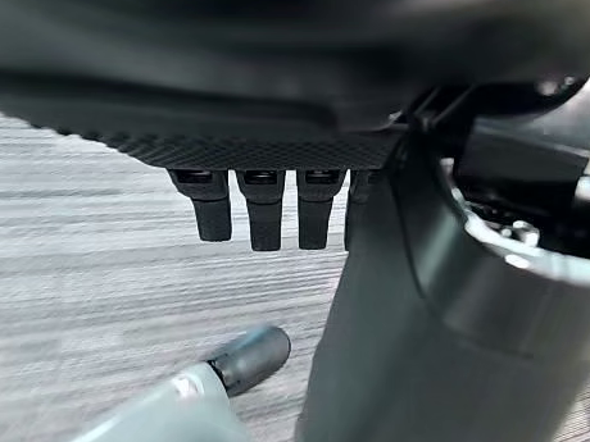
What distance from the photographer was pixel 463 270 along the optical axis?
57 mm

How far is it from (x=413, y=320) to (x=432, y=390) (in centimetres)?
1.3

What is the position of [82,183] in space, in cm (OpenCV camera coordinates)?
(-32.0, -5.7, 59.5)

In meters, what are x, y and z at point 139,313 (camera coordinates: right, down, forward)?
(-0.221, 0.131, 0.564)

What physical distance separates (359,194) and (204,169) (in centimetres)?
4.2

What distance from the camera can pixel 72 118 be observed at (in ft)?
0.212

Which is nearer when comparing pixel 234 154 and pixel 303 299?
pixel 234 154

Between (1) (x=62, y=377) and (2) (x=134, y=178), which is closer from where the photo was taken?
(1) (x=62, y=377)

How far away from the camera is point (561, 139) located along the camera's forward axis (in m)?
0.061

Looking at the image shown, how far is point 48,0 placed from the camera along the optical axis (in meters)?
0.047

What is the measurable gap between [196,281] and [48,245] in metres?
0.213

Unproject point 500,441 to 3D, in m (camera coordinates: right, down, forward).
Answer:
(0.035, 0.037, 0.066)

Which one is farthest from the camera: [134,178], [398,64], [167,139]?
[134,178]

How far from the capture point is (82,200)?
0.589 meters

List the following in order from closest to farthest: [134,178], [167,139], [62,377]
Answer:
[167,139]
[62,377]
[134,178]

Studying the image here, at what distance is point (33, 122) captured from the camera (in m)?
0.067

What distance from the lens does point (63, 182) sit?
23.29 inches

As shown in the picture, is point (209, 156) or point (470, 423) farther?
point (209, 156)

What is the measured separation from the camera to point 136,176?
0.611 m

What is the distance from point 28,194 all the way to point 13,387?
0.858 feet

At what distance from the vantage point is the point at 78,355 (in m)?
0.535

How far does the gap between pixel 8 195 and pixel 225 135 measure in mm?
640

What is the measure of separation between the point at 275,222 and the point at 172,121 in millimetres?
116
